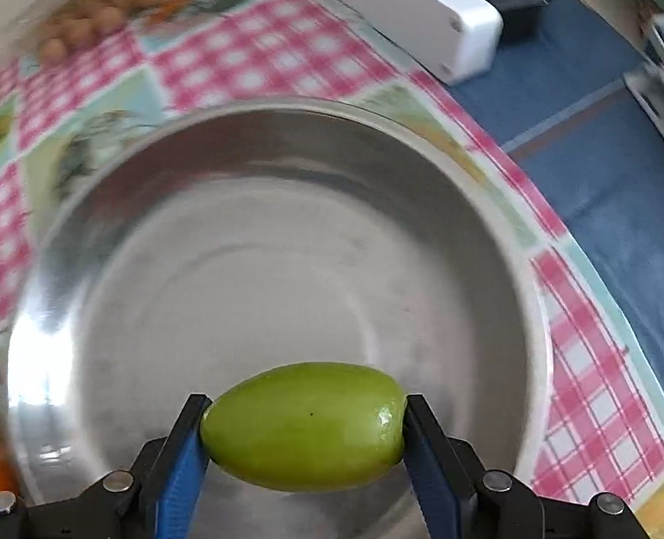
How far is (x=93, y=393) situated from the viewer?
0.557 feet

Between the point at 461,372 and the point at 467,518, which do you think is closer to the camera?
the point at 467,518

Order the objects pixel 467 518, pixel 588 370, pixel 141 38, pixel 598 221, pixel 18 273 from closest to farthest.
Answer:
pixel 467 518 < pixel 588 370 < pixel 598 221 < pixel 18 273 < pixel 141 38

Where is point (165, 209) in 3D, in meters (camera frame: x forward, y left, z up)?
(0.194, 0.084, 0.031)

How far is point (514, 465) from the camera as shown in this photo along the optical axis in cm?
11.6

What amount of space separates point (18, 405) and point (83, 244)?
0.088 metres

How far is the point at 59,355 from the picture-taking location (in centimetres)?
16.9

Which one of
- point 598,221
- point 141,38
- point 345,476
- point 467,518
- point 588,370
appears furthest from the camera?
point 141,38

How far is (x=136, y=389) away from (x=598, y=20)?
40.9cm

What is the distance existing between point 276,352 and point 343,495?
0.222ft

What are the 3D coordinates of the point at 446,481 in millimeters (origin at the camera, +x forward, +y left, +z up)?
(75, -25, -44)

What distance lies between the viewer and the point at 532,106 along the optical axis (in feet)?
0.663

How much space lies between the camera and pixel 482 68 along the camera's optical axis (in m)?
0.207

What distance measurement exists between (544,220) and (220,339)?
6.41 inches

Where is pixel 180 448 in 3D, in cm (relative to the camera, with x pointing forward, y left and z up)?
(8.5, 3.6, -4.2)

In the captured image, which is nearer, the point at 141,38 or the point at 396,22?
the point at 396,22

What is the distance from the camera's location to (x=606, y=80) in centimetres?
20.8

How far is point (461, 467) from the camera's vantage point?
79 mm

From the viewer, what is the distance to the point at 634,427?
139 mm

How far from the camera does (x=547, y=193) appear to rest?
0.183 meters

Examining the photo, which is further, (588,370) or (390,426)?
(588,370)

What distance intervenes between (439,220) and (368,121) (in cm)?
5.1

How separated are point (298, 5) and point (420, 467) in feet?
0.947
